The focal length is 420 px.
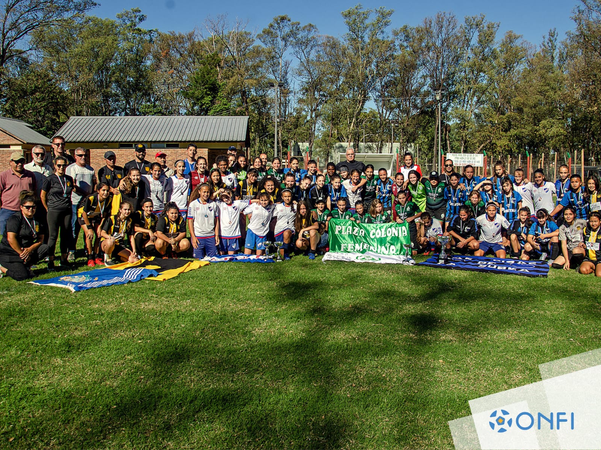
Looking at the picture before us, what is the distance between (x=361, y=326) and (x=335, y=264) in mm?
2945

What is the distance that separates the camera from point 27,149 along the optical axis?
101ft

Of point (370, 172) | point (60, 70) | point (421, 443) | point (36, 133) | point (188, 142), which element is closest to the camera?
point (421, 443)

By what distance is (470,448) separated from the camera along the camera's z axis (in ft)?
9.28

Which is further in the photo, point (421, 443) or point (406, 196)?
point (406, 196)

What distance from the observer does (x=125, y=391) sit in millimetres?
3415

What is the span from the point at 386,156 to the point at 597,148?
19662 millimetres

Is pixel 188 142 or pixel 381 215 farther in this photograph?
pixel 188 142

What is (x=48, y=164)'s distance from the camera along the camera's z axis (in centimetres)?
806

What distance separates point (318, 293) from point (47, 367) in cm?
329

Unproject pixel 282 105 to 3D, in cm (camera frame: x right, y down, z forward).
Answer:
(-207, -1339, 4659)

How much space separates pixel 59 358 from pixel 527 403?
409 cm

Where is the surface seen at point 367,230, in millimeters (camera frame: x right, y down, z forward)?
(1383, 112, 8562)

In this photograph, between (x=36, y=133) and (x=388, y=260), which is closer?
(x=388, y=260)

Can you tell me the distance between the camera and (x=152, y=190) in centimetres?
818

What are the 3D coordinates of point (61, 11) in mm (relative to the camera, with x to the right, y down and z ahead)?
(-21343, -19072, 37102)

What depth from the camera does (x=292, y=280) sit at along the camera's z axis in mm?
6465

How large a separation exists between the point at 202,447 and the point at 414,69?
47401 mm

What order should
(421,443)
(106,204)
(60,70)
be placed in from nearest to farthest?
(421,443) → (106,204) → (60,70)

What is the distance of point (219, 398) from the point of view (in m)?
3.32

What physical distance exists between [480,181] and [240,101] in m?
39.4

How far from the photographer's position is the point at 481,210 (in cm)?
868

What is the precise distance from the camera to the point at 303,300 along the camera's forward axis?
5531 millimetres
